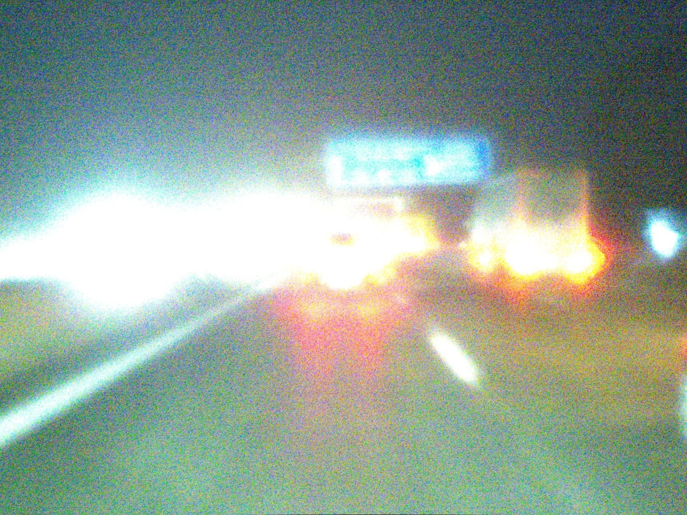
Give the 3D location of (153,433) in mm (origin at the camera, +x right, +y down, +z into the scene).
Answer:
(-1470, 1356, 11402)

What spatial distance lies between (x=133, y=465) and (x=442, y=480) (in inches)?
79.4

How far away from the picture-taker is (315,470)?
9574mm

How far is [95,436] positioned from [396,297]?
73.4ft

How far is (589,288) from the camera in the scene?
51.3m

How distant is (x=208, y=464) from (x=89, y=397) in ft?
13.5

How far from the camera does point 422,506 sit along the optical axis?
833 cm

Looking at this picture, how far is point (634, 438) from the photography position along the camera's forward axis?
10811 mm

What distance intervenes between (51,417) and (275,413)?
187 cm

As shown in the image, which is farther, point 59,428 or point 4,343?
point 4,343

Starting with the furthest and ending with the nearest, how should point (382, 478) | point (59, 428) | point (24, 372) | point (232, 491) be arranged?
point (24, 372), point (59, 428), point (382, 478), point (232, 491)

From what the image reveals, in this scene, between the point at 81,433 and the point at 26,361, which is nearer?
the point at 81,433

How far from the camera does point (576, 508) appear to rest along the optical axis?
8339mm

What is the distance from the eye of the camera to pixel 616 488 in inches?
351

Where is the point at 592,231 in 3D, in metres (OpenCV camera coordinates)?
(8.64, -0.91, 50.99)

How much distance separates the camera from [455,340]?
20.8 m

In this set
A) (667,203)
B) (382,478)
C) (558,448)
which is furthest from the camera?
(667,203)

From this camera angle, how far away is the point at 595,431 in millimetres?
11408

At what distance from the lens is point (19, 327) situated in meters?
16.2

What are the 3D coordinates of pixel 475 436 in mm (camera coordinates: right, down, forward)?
(1022, 1370, 11347)

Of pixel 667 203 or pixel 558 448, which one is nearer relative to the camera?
pixel 558 448

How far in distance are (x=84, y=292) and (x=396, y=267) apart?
1380cm

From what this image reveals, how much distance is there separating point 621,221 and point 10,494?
44004 mm
